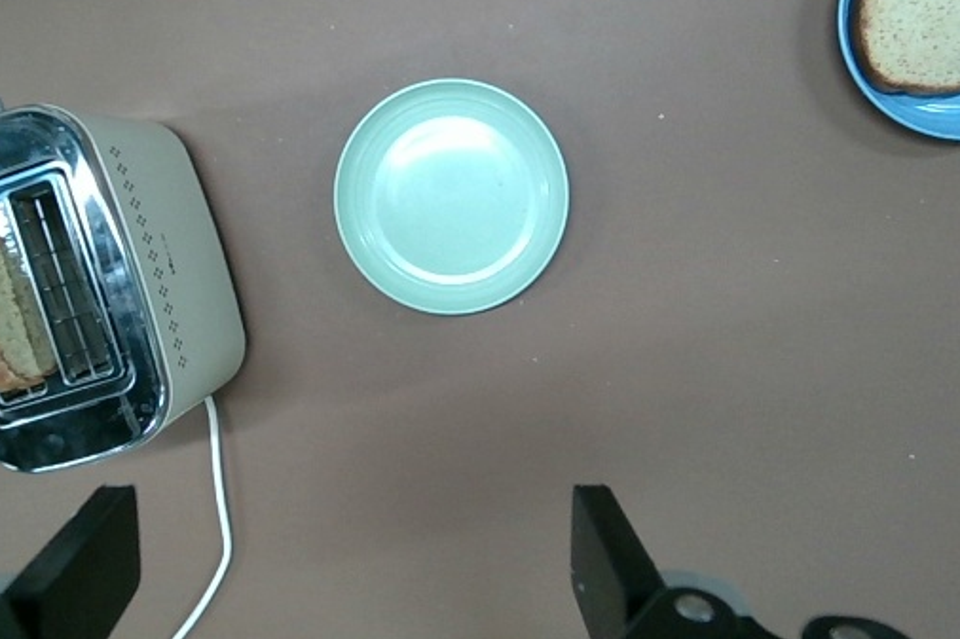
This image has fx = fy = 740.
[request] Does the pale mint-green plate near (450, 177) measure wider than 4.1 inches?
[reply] Yes.
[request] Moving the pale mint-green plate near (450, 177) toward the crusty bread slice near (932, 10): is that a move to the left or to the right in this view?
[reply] Right.
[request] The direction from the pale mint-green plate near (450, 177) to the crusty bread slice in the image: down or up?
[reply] Up.
